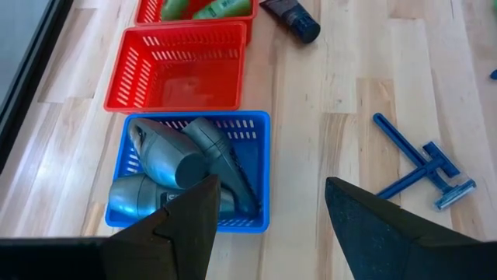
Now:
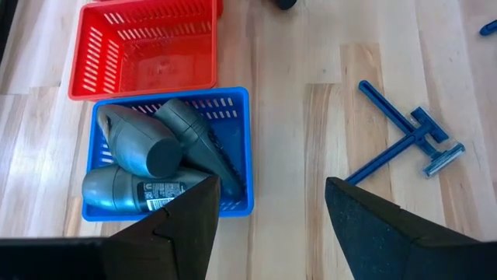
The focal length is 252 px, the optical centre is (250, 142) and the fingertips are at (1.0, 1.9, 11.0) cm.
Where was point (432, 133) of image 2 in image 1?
[444, 167]
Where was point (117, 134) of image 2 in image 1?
[150, 146]
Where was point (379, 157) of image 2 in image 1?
[391, 186]
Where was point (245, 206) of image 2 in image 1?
[259, 224]
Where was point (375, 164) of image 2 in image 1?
[387, 193]
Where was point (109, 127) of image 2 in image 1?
[141, 139]
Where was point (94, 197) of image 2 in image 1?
[119, 204]
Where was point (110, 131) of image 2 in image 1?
[143, 142]
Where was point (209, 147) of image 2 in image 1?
[230, 164]
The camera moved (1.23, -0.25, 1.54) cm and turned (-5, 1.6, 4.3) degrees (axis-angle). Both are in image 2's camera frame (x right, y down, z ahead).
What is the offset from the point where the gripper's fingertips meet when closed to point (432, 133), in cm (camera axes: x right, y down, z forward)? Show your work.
In image 1: (444, 167)
Lens distortion: small
With the camera's turn undone = (444, 167) rotated by (5, -1.6, -4.3) degrees = (433, 131)
Parallax in y = 131 - 133 = -2 px, too small to triangulate
Depth by eye ≈ 26.5 cm
Right of the camera ≈ 19.4 cm
Down from the camera ≈ -1.0 cm
Offset = (right, down, depth) - fingertips = (19.4, -1.0, 26.5) - (1.0, 1.9, 11.0) = (18.4, -2.9, 15.5) cm
Between the fingers? no
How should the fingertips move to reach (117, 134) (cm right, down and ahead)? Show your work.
In image 1: (150, 146)
Lens distortion: small
With the camera's turn undone = (150, 146) rotated by (5, -1.6, -4.3) degrees = (141, 132)
Parallax in x = 141 - 117 = 24 px
Pixels from centre = 141 - 250 = -109 px
Depth = (focal length · move right - pixels from centre · move ahead) / parallax = (252 · 1.23 - (-109) · 1.54) / 24 = (309.96 - (-167.86)) / 24 = 477.82 / 24 = 19.9 cm
Right of the camera = (x - centre x) · depth / focal length = (117 - 250) · 19.9 / 252 = -10.5 cm
Down from the camera = (y - centre y) · depth / focal length = (134 - 142) · 19.9 / 252 = -0.6 cm
Offset = (right, down, depth) - fingertips = (-10.5, -0.6, 19.9) - (1.0, 1.9, 11.0) = (-11.5, -2.5, 8.9) cm
Between the fingers? no
